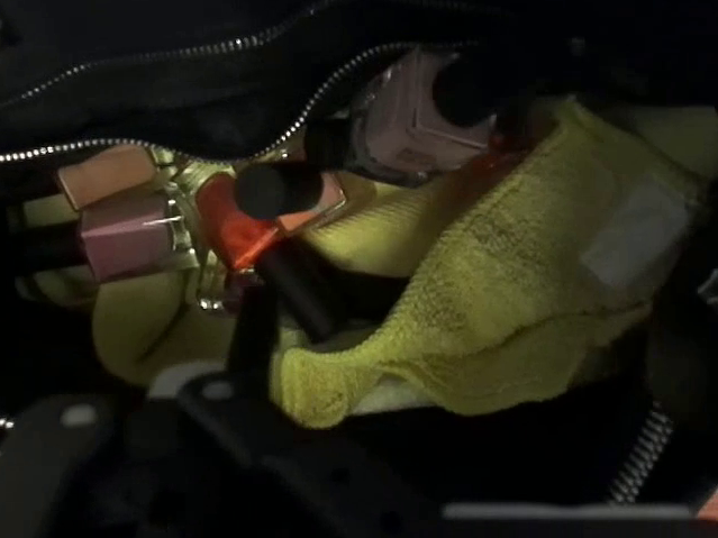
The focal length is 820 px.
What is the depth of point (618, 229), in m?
0.244
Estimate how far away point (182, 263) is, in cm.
31.7
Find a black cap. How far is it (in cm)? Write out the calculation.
Location: (279, 187)
Endpoints: (235, 196), (323, 183)
Size in the image = √((323 - 235)² + (196 - 183)²) = 89 px
Actual size ≈ 2.9 cm
Depth = focal length · actual size / size in the image = 820 · 2.9 / 89 = 26.7 cm
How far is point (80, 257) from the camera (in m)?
0.318
